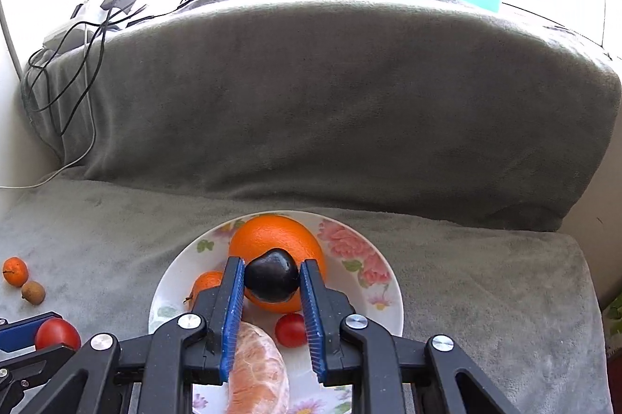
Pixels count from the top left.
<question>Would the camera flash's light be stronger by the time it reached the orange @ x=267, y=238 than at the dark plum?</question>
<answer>no</answer>
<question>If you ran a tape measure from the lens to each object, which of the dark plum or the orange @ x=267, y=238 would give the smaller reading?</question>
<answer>the dark plum</answer>
